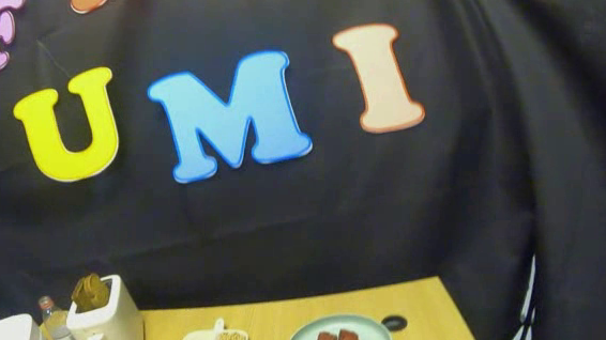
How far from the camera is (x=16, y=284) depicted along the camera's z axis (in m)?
0.758

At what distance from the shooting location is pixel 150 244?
82.2cm

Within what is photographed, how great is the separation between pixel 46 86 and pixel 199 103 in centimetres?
43.9

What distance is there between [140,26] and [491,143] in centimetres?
91.5

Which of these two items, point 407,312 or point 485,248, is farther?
point 485,248

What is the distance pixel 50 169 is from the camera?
73.4cm

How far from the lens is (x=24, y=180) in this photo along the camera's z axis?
732 millimetres

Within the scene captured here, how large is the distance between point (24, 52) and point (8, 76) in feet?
0.302

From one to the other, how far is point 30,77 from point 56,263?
2.105 ft

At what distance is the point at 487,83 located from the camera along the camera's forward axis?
0.735 meters

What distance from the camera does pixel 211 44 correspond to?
0.748 metres

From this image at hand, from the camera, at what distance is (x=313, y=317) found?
693mm

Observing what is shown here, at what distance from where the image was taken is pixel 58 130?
2.410 ft

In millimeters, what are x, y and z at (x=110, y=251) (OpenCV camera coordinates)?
(-525, 249, 811)

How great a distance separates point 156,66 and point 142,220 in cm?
45.2

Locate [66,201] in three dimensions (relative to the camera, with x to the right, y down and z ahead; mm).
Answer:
(-636, 79, 769)

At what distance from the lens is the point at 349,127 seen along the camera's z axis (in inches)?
31.79

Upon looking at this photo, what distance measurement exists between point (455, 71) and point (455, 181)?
0.308m

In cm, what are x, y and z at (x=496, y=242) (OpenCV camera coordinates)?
(52.8, 18.5, 79.2)
